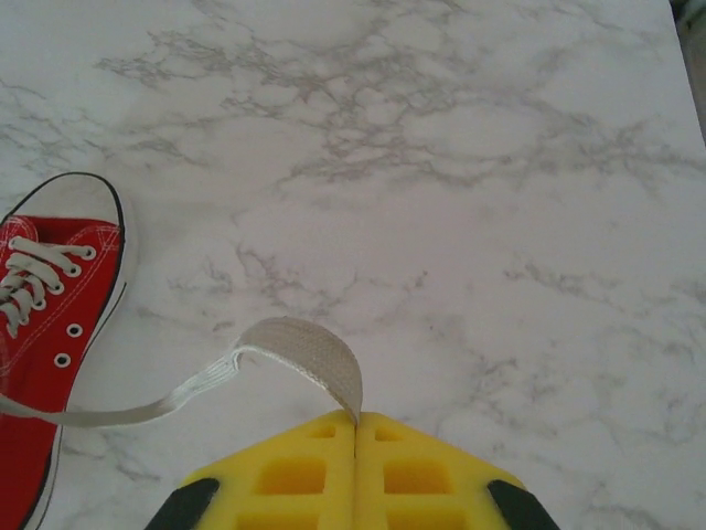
distance from the sneaker near (44,331) to pixel (628,59) is roughly 0.544 metres
From pixel (446,220) to pixel (139,465) it is 0.284 metres.
Pixel (139,465) appears at a camera distance of 0.284 metres.
